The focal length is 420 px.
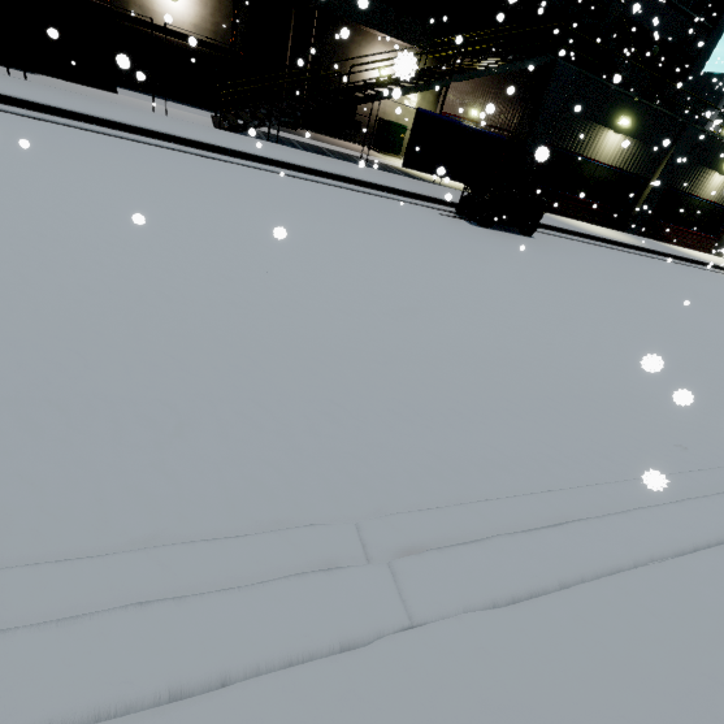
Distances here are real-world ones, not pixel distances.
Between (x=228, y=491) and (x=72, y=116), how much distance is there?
1086 centimetres

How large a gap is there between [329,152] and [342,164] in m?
3.34

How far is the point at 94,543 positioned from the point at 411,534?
67.0 inches

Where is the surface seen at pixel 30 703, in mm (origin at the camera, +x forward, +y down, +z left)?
(1359, 1104, 1066)

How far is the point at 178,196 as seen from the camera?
7.29 meters

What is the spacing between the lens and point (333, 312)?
503cm

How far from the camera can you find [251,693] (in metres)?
1.53

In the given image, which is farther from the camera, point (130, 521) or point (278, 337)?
point (278, 337)

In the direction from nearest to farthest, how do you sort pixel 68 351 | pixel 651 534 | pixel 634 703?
pixel 634 703
pixel 651 534
pixel 68 351

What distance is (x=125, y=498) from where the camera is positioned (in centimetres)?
239

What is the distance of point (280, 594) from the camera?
6.00 feet

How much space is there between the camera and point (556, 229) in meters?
15.3

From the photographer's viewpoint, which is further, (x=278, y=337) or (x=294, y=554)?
(x=278, y=337)

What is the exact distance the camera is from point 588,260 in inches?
494

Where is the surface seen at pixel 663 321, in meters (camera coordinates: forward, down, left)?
(8.77, -0.87, -6.58)

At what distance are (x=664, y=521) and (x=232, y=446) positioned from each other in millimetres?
3115

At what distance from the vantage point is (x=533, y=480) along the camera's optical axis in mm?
3325

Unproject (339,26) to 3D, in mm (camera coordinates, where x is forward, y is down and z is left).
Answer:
(19438, -15102, 946)

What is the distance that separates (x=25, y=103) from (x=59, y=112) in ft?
1.87

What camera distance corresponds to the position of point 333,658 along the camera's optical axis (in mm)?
1689

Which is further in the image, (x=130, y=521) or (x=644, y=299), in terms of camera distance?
(x=644, y=299)

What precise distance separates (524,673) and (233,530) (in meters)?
1.62

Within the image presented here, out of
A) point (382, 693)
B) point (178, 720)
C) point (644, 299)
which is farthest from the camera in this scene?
point (644, 299)
